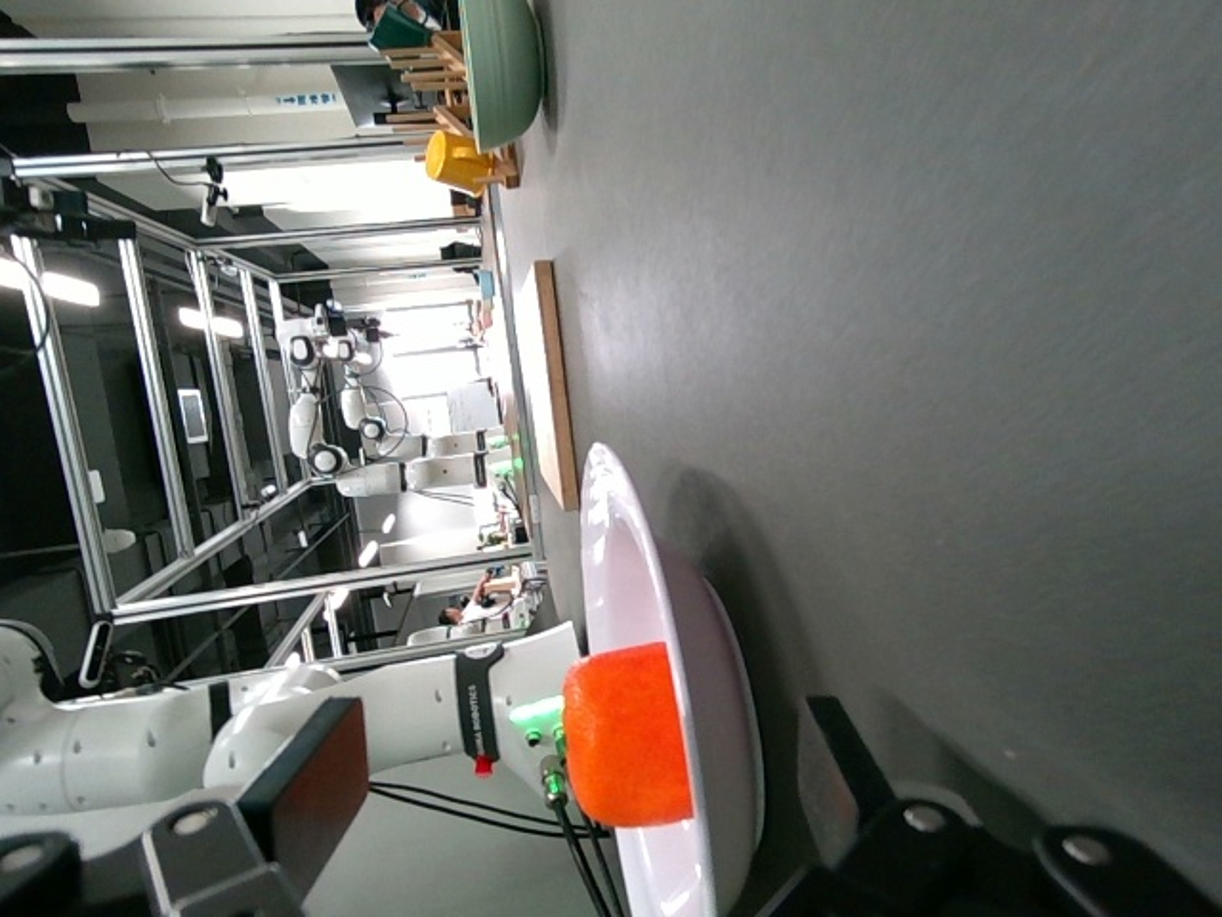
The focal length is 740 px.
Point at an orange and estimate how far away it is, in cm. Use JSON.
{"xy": [623, 736], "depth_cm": 26.5}
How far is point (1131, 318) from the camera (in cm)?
8.4
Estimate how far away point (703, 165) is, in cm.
22.7
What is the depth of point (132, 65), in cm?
129.5
